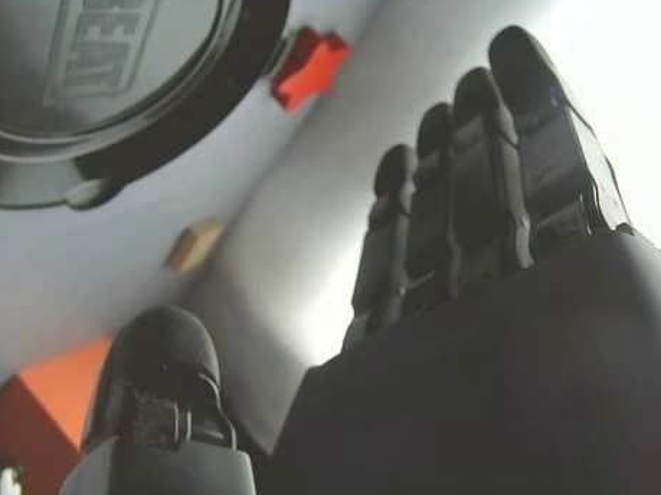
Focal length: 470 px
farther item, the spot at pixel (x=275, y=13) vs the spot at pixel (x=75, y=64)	the spot at pixel (x=275, y=13)
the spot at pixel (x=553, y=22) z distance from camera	29cm
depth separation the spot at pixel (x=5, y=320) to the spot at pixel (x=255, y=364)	24cm
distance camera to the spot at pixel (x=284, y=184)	45cm
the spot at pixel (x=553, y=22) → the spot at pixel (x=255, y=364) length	47cm
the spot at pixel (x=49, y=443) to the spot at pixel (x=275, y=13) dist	39cm
